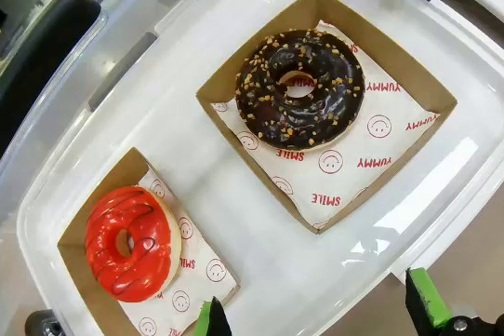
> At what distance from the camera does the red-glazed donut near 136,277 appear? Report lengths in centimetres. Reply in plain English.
Measured from the camera, the red-glazed donut near 136,277 is 22.5 centimetres away.
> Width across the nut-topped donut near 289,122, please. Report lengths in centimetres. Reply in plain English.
To grasp the nut-topped donut near 289,122, the gripper must open about 9.4 centimetres.
